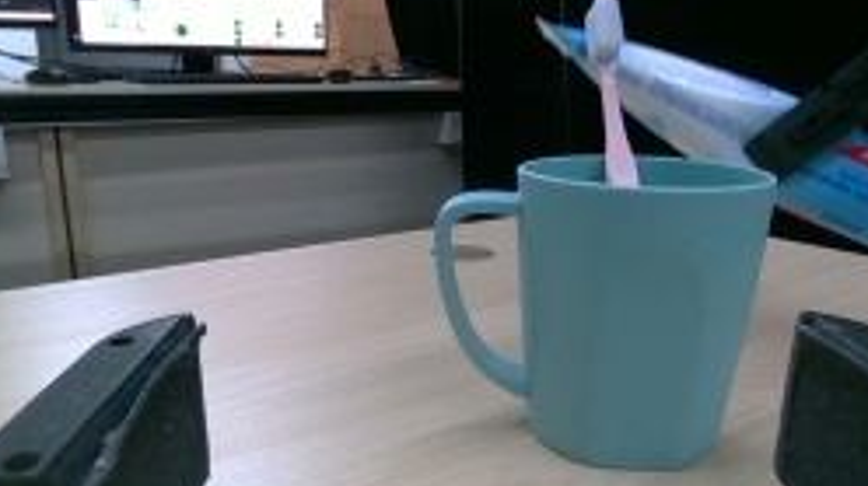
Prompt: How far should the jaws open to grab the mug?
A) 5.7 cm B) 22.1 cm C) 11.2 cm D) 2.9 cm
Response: C

